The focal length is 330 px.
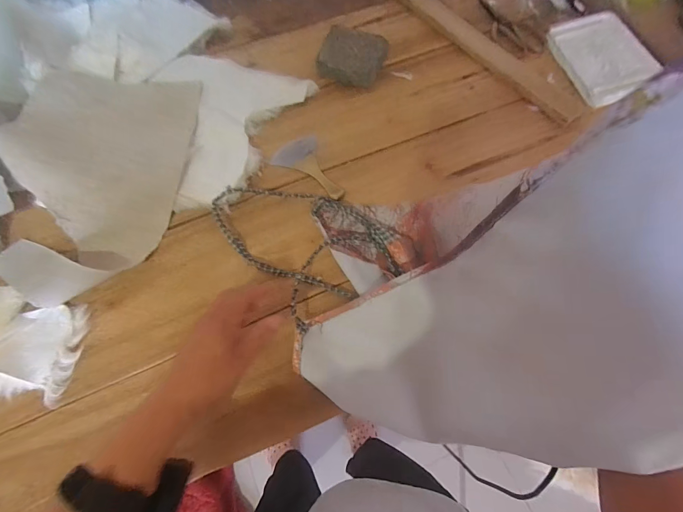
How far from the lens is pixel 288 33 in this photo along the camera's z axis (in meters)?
0.669

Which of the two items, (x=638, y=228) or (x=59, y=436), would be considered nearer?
(x=638, y=228)

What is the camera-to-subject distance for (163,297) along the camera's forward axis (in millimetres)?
456

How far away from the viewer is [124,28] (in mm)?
625

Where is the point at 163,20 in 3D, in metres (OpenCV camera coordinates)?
(-0.358, -0.476, 0.655)

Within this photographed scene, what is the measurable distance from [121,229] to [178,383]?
0.963ft

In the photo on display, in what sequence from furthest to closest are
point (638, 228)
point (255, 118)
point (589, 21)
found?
point (589, 21), point (255, 118), point (638, 228)

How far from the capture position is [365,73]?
58.6cm

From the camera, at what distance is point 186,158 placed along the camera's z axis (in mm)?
517

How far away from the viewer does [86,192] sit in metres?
0.454

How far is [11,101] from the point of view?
510 millimetres

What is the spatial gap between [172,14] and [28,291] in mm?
594

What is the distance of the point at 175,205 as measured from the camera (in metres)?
0.499

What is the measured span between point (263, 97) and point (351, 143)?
0.177 meters

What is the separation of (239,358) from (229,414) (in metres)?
0.124

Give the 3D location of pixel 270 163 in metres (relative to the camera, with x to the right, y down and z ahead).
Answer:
(-0.117, -0.152, 0.533)

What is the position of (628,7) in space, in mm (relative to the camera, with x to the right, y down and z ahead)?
(559, -486, 634)

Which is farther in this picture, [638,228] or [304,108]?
[304,108]

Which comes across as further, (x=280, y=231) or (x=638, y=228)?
(x=280, y=231)

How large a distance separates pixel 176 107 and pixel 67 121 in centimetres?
15.9

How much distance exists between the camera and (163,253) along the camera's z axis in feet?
1.577

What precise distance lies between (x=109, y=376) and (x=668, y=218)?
0.558 m

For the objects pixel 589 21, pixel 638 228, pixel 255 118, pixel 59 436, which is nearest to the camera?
pixel 638 228
